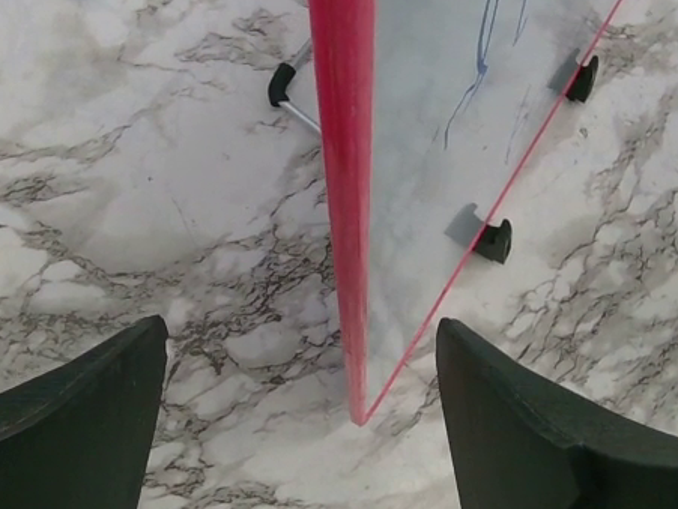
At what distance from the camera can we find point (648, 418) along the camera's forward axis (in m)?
0.37

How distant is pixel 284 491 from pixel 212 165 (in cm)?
17.8

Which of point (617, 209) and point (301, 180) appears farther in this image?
point (617, 209)

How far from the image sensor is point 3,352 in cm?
27.6

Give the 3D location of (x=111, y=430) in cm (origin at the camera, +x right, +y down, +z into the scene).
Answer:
(-4.3, 3.3, 10.9)

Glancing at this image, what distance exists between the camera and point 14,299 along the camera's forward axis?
28.2cm

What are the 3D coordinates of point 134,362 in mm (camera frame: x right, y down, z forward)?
(-43, 23, 122)

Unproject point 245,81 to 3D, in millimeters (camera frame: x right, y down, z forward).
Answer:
(-55, -101, 343)

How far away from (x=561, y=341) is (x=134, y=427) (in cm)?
30.5

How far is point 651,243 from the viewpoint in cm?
40.5

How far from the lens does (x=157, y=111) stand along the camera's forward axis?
324 millimetres

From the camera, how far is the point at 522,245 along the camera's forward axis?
0.37m

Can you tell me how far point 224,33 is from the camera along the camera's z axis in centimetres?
34.7

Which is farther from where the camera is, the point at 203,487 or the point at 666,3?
the point at 666,3

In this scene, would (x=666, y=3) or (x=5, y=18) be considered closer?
(x=5, y=18)

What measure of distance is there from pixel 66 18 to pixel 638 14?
0.41m

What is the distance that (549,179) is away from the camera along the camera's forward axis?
39.2 centimetres

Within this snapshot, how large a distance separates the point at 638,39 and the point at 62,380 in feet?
1.57

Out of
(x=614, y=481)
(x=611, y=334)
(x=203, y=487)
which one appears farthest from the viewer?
(x=611, y=334)

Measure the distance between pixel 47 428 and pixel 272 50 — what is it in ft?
1.01

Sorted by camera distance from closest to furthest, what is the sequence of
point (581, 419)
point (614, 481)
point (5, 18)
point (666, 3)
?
point (614, 481), point (581, 419), point (5, 18), point (666, 3)

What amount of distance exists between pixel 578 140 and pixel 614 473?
383 mm

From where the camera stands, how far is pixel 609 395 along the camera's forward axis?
369mm
